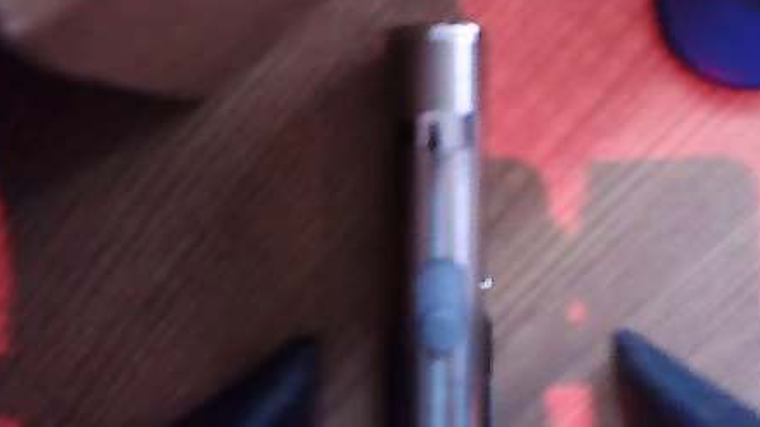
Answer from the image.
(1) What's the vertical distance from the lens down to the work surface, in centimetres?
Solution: About 13.6 cm
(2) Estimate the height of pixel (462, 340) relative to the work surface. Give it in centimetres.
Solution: About 1.6 cm
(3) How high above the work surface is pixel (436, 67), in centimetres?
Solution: About 1.5 cm
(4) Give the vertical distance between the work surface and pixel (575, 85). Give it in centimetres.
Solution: About 0.0 cm
